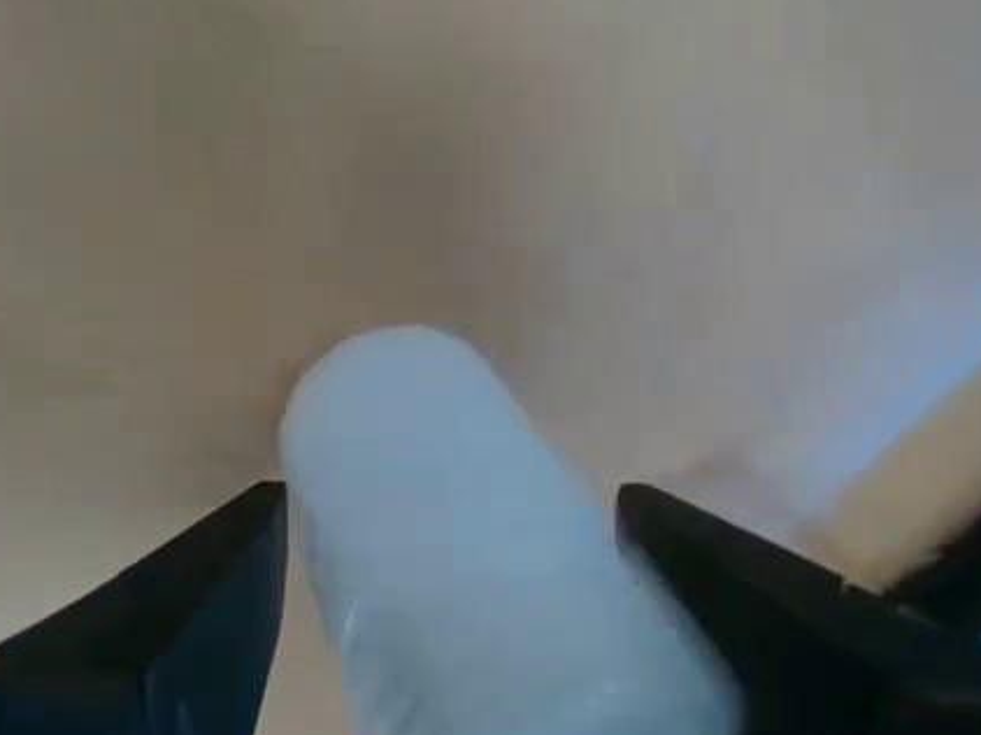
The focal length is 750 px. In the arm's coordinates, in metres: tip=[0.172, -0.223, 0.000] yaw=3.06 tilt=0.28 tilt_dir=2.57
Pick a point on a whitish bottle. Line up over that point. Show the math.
Whitish bottle: pixel (447, 566)
Going straight down, the gripper lands at: (458, 529)
Offset right in the picture: about -0.009 m
Offset up in the picture: about 0.010 m, ignoring height (the point only appears below the landing spot because of the viewpoint)
Picture right, in the arm's axes = (cos(yaw), sin(yaw)) = (cos(3.06), sin(3.06)) = (-0.997, 0.082)
Picture up, in the arm's axes = (-sin(yaw), cos(yaw)) = (-0.082, -0.997)
Move = offset right * picture right + offset up * picture up = -0.009 * (-0.997, 0.082) + 0.010 * (-0.082, -0.997) = (0.008, -0.011) m
New position = tip + move = (0.172, -0.223) + (0.008, -0.011) = (0.180, -0.234) m
Distance to move = sqrt(0.008^2 + (-0.011)^2) = 0.014 m
Lined up before moving (within 0.02 m)? 0.014 < 0.02, so yes
